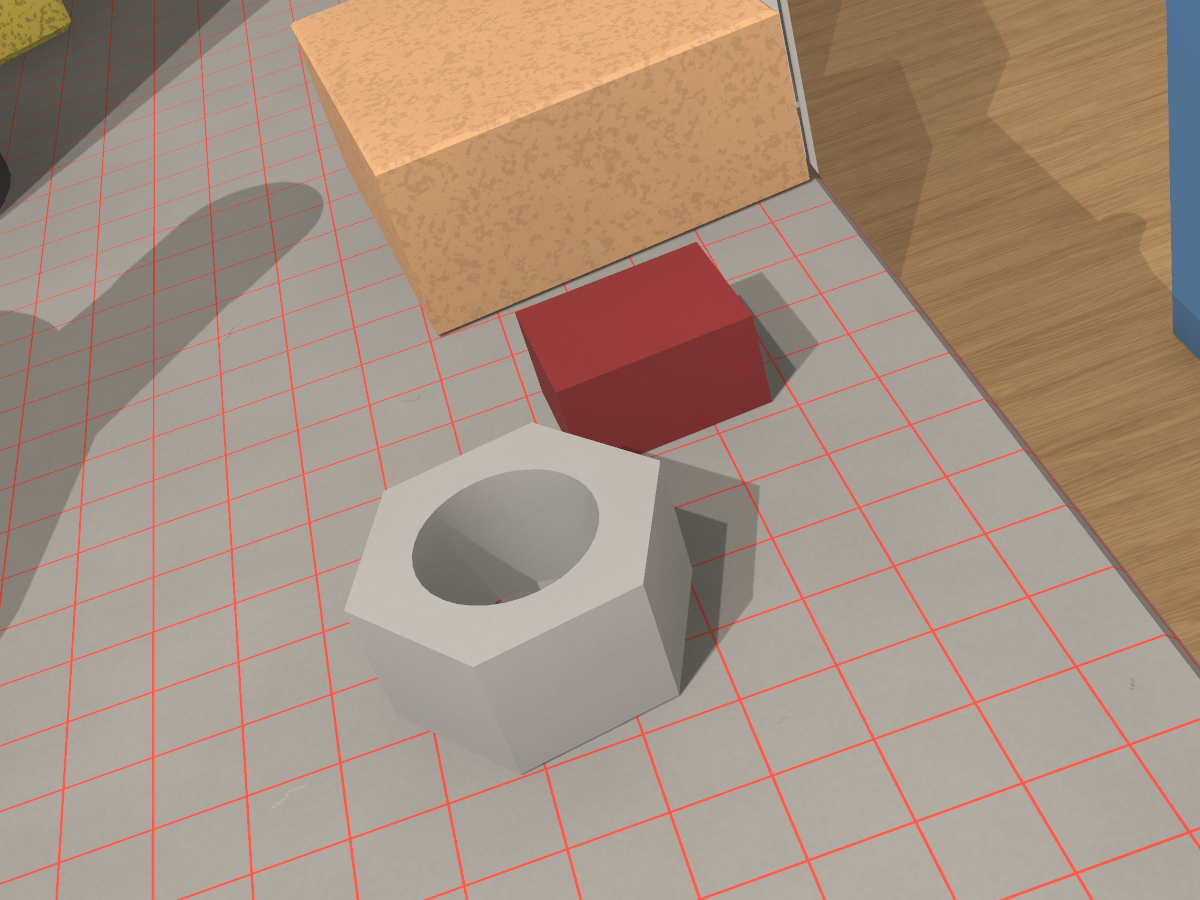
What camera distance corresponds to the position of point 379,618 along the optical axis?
0.190 meters

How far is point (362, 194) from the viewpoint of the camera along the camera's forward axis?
1.042 feet

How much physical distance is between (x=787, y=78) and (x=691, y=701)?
123 millimetres

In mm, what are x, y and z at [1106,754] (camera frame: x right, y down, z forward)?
(57, 34, 174)

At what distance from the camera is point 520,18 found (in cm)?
28.5

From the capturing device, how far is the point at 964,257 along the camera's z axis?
1720 mm

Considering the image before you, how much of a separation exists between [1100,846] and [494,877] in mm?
68

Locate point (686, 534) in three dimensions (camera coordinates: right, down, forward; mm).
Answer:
(12, 12, 219)

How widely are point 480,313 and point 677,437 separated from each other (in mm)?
55

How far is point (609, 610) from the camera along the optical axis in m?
0.184

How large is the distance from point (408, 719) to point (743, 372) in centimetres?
7.2

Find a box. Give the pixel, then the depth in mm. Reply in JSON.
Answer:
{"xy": [549, 132], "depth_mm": 259}

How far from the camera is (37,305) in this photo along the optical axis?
1.052 ft

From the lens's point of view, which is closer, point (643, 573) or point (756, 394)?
point (643, 573)

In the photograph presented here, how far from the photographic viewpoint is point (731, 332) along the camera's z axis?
227mm

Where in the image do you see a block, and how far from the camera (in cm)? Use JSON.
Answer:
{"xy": [647, 353], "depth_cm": 22.6}

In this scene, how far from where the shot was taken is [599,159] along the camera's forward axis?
265mm

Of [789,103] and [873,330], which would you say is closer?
[873,330]

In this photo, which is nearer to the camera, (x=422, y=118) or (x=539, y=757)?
(x=539, y=757)
